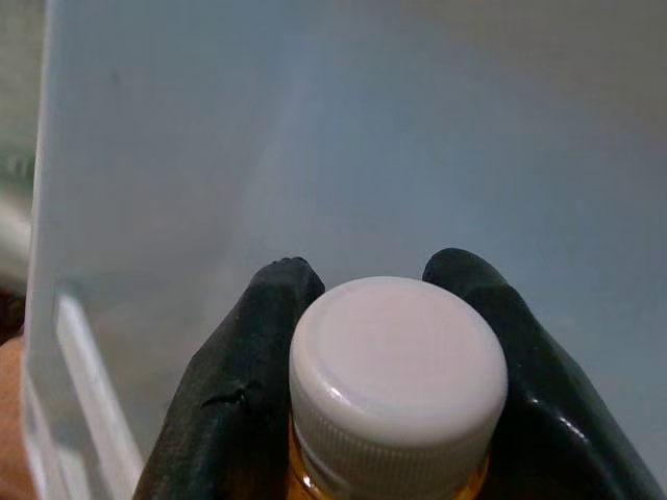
### Tell me how far into the scene the white-capped bottle @ (396, 380) sits, measured from the camera. Answer in millimeters.
Approx. 55 millimetres

### depth of the spot at (397, 373)
Answer in millimeters.
Approx. 56 millimetres

### The spot at (474, 300): less than 120 millimetres from camera? Return a boolean.
True

### From this vantage point, how far off is the spot at (472, 258), in millimeters?
Approx. 89 millimetres

### what depth is the spot at (446, 296) at
Answer in millimeters.
Approx. 67 millimetres

### Camera-to-spot at (446, 390) range, in millimeters?
Approx. 54 millimetres

### What's the z-distance of the spot at (266, 416) from the camera, in millimeters?
Approx. 57 millimetres

### what is distance of the spot at (517, 320) to the camera
Answer in millimeters.
Approx. 67 millimetres

